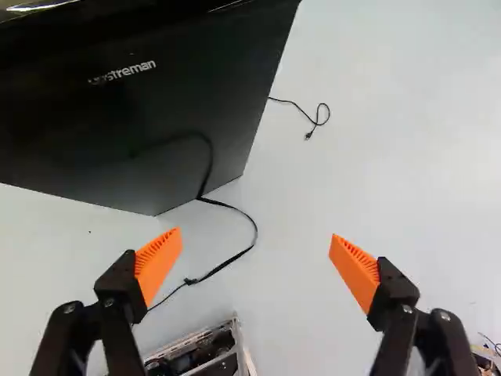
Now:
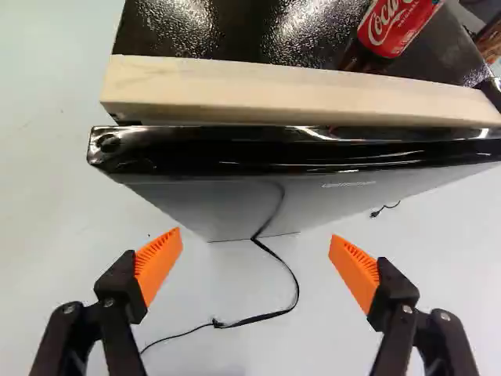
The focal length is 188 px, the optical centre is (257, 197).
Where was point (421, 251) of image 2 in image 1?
[358, 154]
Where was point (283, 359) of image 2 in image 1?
[259, 286]
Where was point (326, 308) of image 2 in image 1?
[285, 231]
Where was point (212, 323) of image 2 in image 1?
[185, 282]
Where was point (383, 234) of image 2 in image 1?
[321, 151]
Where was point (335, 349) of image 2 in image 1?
[301, 261]
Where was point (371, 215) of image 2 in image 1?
[306, 137]
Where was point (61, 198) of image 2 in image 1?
out of view
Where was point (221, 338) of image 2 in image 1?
[198, 290]
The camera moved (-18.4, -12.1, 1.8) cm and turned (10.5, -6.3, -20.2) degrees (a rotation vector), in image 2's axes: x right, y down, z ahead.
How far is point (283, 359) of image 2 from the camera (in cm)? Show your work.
Match in image 1: (259, 286)
Lens distortion: small
Without the rotation = (259, 286) rotated by (-10.5, 6.3, 20.2) degrees = (240, 330)
Parallax in x = 240 - 283 = -43 px
Pixels from centre = 240 - 257 = -17 px
Depth = (focal length * move right - pixels from centre * move ahead) / parallax = (188 * (-18.4) - (-17) * 1.8) / (-43) = (-3459.2 - (-30.6)) / (-43) = -3428.6 / (-43) = 79.7 cm
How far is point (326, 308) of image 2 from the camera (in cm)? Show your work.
Match in image 1: (285, 231)
Lens distortion: small
Without the rotation = (285, 231) rotated by (-10.5, 6.3, 20.2) degrees = (287, 281)
Parallax in x = 287 - 326 = -39 px
Pixels from centre = 287 - 257 = 30 px
Depth = (focal length * move right - pixels from centre * move ahead) / parallax = (188 * (-18.4) - 30 * 1.8) / (-39) = (-3459.2 - 54) / (-39) = -3513.2 / (-39) = 90.1 cm
